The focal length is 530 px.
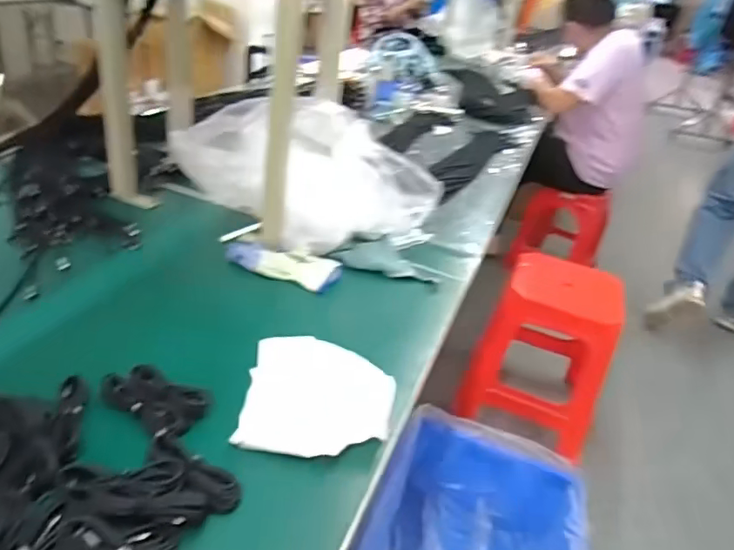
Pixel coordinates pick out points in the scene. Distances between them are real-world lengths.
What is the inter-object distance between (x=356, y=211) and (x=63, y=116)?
29.56 inches

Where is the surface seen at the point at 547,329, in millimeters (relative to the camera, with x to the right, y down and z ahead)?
(510, 155, 1573)

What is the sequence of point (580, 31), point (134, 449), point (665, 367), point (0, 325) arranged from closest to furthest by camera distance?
point (134, 449) < point (0, 325) < point (580, 31) < point (665, 367)

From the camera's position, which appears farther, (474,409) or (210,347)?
(474,409)

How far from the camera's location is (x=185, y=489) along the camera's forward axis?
49.1cm

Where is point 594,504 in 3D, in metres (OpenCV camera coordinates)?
(0.636, 0.647, 1.563)

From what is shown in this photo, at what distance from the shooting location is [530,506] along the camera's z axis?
4.500 feet

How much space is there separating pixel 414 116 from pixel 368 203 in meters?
0.916

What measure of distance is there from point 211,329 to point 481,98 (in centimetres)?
156.4

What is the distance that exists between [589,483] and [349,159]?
128.0cm

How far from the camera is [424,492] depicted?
140.8 cm

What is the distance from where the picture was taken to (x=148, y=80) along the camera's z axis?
100.1cm

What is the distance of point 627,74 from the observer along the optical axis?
2.149 m

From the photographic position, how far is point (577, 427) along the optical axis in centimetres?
159.9

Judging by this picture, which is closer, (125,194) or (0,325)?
(0,325)

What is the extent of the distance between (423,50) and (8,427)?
8.788 ft

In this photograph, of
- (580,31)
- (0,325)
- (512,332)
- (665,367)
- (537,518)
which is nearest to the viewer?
(0,325)

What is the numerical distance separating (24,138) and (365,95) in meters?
1.106

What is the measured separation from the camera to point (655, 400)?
256.4cm

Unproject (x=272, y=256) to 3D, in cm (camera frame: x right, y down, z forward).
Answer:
(-15.4, -3.1, 85.3)

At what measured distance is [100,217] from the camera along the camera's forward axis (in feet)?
2.988

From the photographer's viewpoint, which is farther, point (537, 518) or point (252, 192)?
point (537, 518)

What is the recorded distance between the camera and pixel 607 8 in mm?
2074
